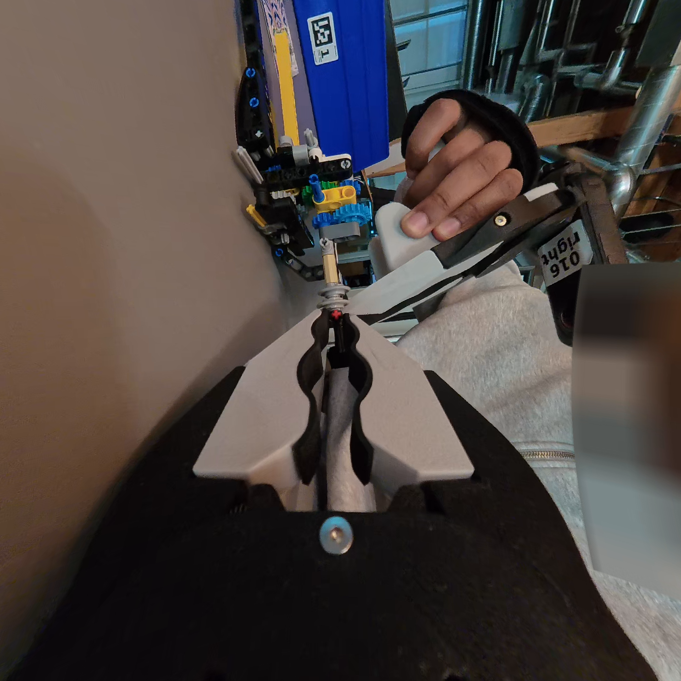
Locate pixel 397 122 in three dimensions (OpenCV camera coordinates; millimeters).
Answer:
(89, -339, 445)

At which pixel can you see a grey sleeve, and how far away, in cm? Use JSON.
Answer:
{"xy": [479, 350], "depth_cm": 32.0}

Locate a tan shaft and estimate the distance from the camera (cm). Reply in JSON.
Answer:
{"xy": [330, 265], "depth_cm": 14.7}

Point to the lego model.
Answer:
(305, 191)

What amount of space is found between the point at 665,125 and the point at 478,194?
3.44m

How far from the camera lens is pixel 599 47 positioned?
2.73 metres

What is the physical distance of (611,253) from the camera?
0.574 feet

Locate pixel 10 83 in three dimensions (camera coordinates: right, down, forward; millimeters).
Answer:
(-62, -48, 54)

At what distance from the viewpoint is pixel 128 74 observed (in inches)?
3.21

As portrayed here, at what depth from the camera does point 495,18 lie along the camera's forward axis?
401.6cm

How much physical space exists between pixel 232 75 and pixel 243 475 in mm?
195

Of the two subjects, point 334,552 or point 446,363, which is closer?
point 334,552

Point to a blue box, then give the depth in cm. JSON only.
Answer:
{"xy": [342, 81], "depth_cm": 37.6}

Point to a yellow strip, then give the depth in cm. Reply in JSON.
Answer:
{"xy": [285, 84], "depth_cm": 14.8}

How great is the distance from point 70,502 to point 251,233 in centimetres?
13.4

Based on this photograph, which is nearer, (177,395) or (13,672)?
(13,672)

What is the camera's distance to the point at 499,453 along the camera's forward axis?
0.225ft

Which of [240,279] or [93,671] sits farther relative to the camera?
[240,279]

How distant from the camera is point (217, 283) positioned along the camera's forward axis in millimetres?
118

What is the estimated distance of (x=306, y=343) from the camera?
106 millimetres

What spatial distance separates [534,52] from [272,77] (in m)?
4.99

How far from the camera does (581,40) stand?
293.0cm
